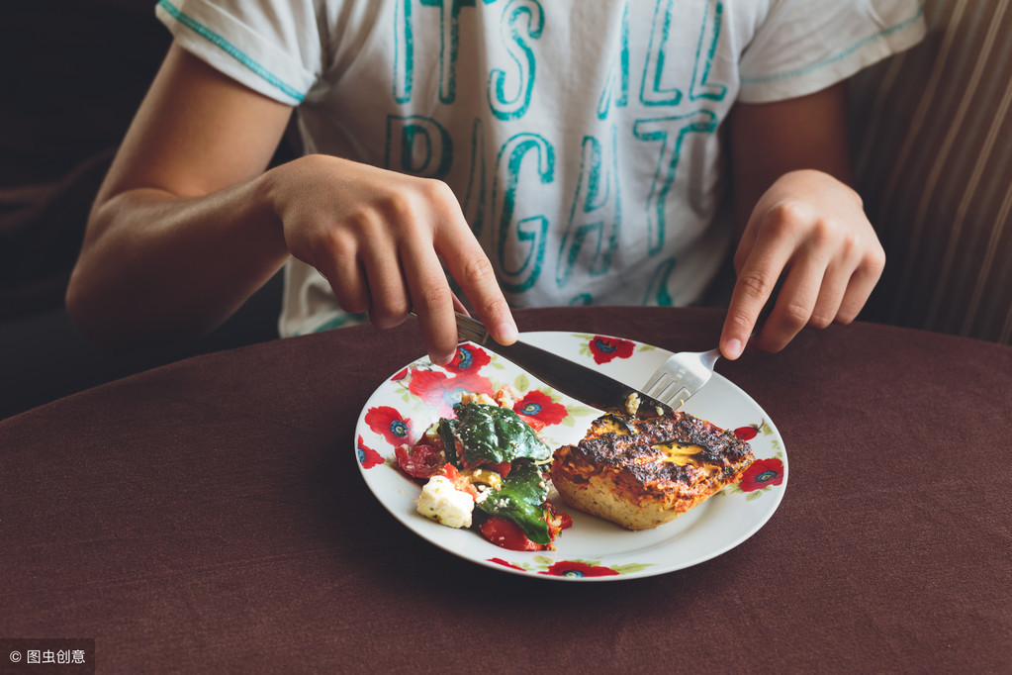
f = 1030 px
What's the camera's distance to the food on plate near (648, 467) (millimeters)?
549 mm
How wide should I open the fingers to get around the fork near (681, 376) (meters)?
0.027 m
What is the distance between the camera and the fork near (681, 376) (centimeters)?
63.2 cm
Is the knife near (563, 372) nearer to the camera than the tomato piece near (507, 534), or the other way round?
The tomato piece
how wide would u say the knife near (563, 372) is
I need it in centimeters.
1.8 cm
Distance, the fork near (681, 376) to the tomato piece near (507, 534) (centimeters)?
17.1 cm
